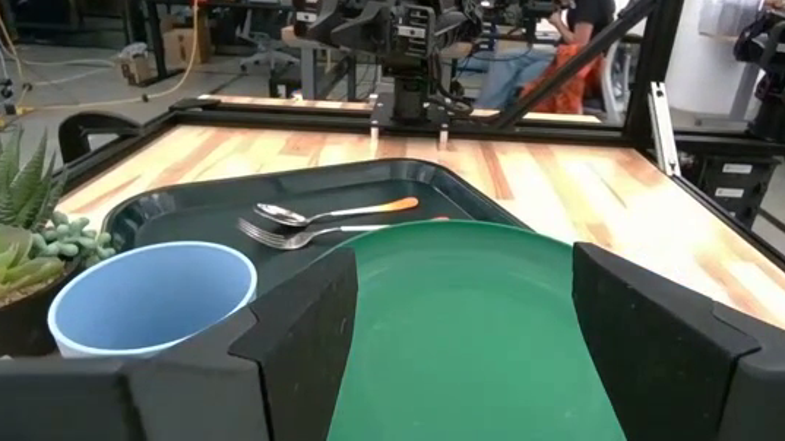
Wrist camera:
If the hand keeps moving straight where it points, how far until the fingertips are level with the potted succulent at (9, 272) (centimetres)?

13.6

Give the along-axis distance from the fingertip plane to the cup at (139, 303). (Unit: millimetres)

98

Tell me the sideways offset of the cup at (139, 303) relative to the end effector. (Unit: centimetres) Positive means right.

-14.6

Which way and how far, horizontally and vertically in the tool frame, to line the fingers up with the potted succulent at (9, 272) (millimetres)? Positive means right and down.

(-243, 84)

